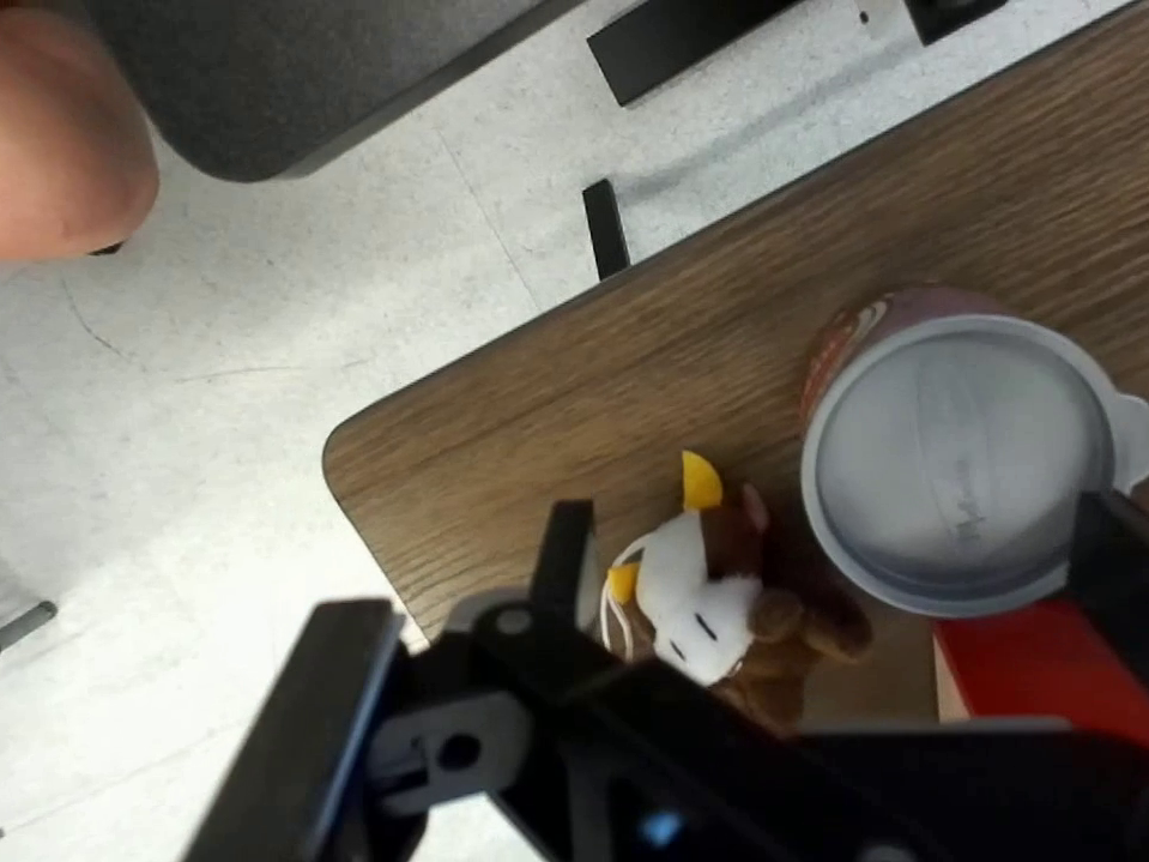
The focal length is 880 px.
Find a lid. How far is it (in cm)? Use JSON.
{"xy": [957, 441], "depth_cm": 17.5}
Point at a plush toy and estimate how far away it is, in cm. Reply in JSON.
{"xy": [739, 615], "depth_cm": 23.5}
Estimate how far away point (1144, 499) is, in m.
0.25
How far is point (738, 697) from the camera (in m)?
0.25
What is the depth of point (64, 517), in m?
1.12
